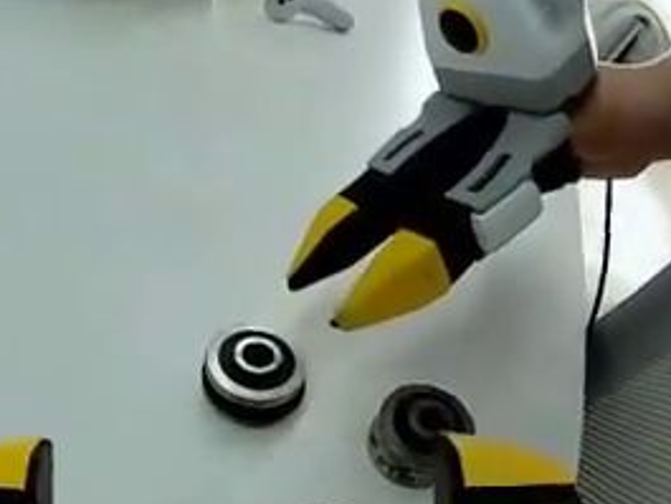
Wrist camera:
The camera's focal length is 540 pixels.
In camera coordinates, the bare metal wheel at (x=424, y=434) has a depth of 20 centimeters.
The Euclidean distance from the surface at (x=386, y=444) to the surface at (x=505, y=401) measures 8 centimeters.
Measured point to point, the surface at (x=262, y=353) and the bare metal wheel at (x=424, y=434) are 7 centimeters apart.
Measured from the camera, the surface at (x=262, y=353) is 22 centimeters away.
Between the surface at (x=386, y=444) and the surface at (x=505, y=401), the nearer to the camera turns out to be the surface at (x=386, y=444).
Seen from the camera, the surface at (x=51, y=193) lies further off than the surface at (x=59, y=289) by about 6 centimeters.
